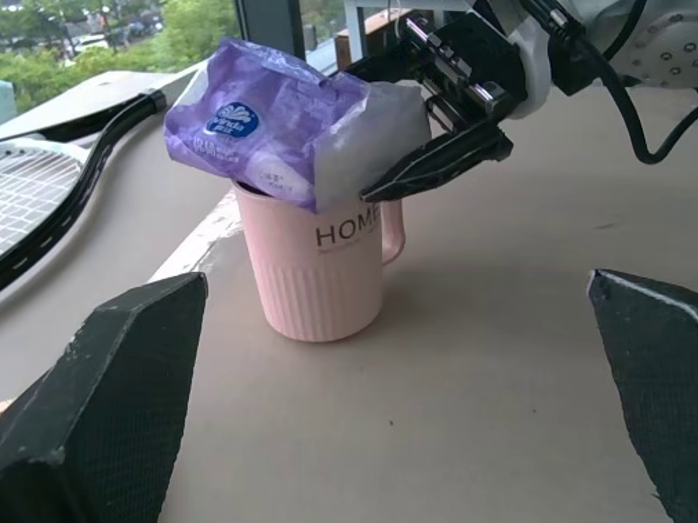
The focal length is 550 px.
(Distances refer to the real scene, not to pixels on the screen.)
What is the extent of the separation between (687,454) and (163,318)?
3.02 inches

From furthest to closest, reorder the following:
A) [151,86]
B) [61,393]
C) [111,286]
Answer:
[151,86] → [111,286] → [61,393]

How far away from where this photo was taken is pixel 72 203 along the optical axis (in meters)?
0.481

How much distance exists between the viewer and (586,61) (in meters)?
0.249

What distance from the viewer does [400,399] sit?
289 mm

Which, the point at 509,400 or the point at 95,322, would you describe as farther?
the point at 509,400

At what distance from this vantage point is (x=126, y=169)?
0.564 meters

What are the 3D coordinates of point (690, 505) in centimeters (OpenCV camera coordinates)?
(4.6, 3.3, 7.3)

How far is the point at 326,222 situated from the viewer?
0.267 meters

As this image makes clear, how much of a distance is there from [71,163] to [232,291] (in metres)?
0.305

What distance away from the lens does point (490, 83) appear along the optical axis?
0.260 m

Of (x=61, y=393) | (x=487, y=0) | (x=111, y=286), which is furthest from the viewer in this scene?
(x=111, y=286)

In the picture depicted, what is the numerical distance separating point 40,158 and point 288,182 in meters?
0.456

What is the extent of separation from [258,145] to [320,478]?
0.159 meters

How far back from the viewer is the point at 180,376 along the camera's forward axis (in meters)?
0.086

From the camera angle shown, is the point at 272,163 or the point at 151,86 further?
the point at 151,86

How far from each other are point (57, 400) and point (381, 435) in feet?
0.746

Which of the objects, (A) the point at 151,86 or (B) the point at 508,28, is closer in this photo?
(B) the point at 508,28

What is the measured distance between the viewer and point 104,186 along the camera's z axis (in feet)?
1.749

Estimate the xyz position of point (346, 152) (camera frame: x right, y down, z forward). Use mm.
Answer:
(-1, -49, 245)

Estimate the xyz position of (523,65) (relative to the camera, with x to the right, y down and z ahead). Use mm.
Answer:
(85, -95, 262)

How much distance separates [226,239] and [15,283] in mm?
160

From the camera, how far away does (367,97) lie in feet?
0.816
